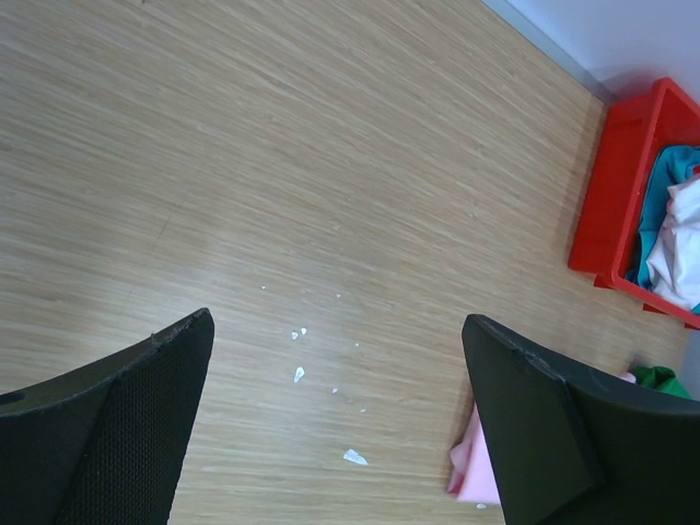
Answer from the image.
**Question:** the depth at the spot at (290, 299), in cm? Format: JSON
**Answer:** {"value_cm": 42.9}

**Question:** Work out which of the spot at (486, 366) and the spot at (244, 188) is closer to the camera. Format: JSON
**Answer:** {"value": "spot at (486, 366)"}

**Question:** what is distance between the spot at (244, 188) and the spot at (124, 430)
Use cm. Format: JSON
**Answer:** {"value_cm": 33.4}

**Question:** How far does the camera sit from the spot at (411, 370), in cm? Format: JSON
**Answer:** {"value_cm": 50.6}

